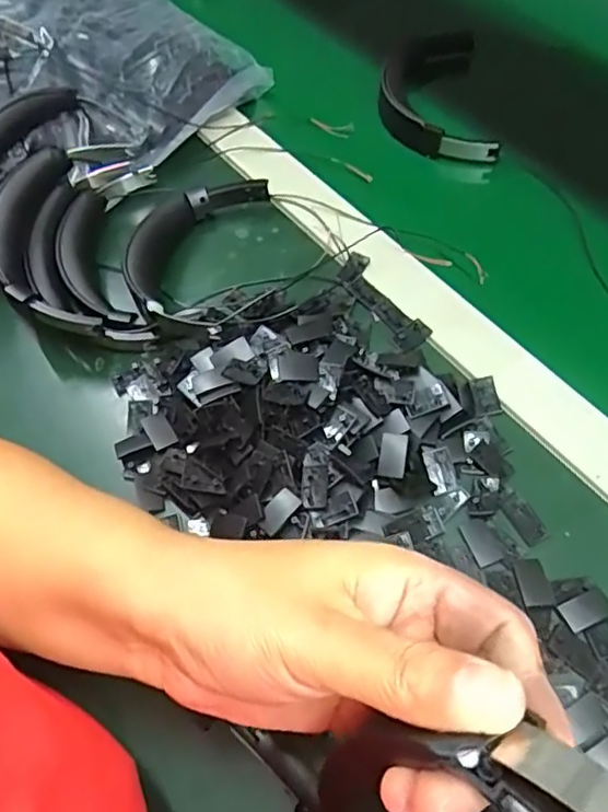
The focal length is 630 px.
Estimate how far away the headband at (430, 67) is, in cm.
53.6
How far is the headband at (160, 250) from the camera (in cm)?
44.0
